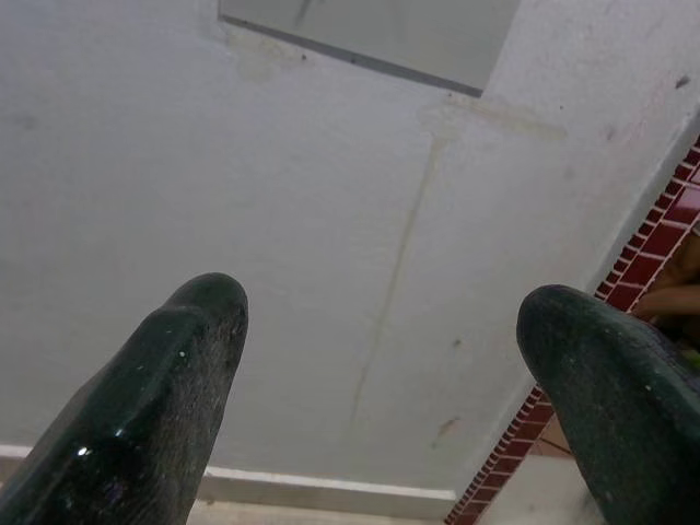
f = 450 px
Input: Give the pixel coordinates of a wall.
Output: [328, 220]
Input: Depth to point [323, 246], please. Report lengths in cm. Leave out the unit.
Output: 59.3
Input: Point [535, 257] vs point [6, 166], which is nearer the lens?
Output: point [6, 166]
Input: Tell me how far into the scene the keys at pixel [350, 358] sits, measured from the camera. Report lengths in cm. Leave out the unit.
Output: No keys visible.
